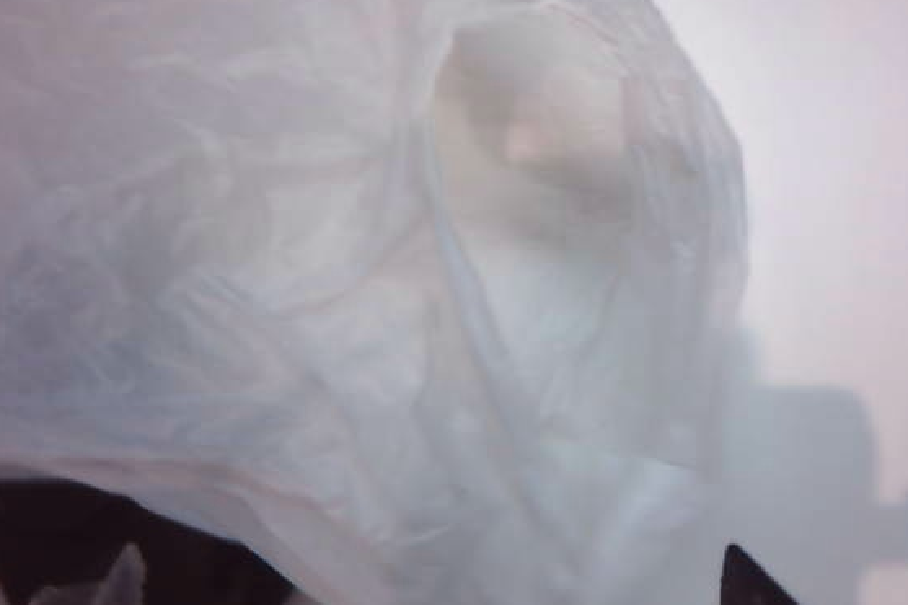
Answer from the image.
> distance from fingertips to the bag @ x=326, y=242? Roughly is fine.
It measures 5 inches.
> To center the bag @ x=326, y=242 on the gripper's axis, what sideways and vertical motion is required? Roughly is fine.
Move the gripper 2 inches to the left and 1 inch down.
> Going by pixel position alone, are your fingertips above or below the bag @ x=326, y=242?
The fingertips appear below the bag @ x=326, y=242 in the photo.
